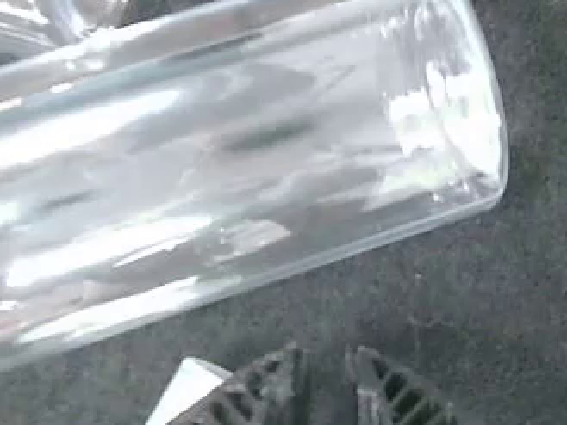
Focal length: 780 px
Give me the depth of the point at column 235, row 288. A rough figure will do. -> 0.14m
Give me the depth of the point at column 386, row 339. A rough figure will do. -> 0.14m
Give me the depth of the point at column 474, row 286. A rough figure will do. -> 0.14m
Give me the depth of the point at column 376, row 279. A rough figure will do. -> 0.14m
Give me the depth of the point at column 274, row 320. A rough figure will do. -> 0.14m
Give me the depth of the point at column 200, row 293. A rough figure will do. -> 0.13m
